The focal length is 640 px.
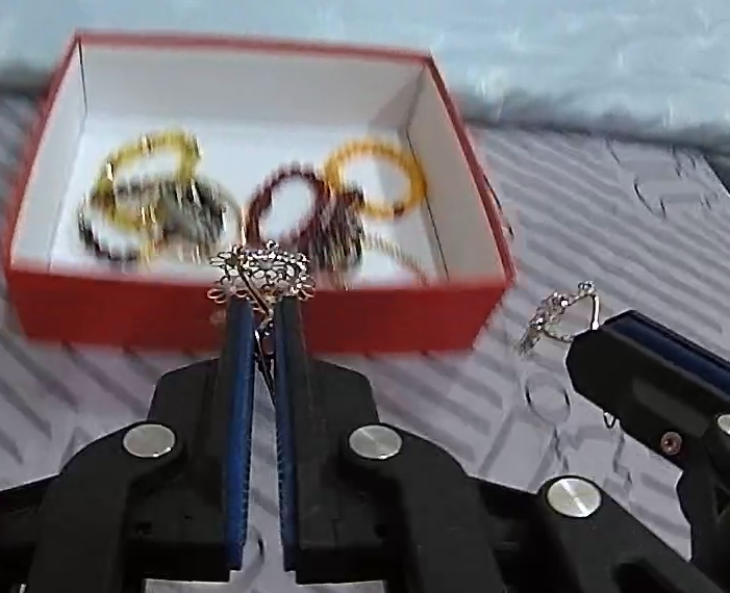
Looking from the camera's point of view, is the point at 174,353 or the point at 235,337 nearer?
the point at 235,337

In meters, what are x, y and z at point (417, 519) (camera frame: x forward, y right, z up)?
(0.074, 0.007, -0.027)

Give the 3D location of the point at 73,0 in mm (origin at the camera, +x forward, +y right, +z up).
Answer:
(398, -213, 213)

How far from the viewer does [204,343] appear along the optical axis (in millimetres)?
301

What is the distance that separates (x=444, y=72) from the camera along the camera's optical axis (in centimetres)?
43.7

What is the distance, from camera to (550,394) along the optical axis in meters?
0.338

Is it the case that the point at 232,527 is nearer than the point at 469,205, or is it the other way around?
the point at 232,527

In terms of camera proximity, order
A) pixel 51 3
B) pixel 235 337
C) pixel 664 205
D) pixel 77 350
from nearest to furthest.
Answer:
pixel 235 337 < pixel 77 350 < pixel 51 3 < pixel 664 205

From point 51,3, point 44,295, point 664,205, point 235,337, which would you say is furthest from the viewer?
point 664,205

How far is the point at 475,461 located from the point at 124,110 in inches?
11.97

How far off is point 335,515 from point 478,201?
27.1 cm

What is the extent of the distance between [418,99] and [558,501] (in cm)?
37.3

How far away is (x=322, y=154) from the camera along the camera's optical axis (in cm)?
41.0

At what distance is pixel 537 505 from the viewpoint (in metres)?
0.078

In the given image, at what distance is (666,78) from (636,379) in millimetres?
486

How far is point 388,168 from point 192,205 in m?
0.136

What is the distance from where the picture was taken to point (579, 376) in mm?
154

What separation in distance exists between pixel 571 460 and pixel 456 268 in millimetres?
125

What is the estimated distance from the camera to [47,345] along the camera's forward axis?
11.33 inches

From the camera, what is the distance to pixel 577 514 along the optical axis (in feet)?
0.244

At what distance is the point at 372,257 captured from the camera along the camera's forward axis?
0.368 metres

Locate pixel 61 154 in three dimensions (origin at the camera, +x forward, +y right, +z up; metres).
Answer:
(0.330, -0.173, 0.077)

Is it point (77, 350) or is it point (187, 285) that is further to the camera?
point (77, 350)
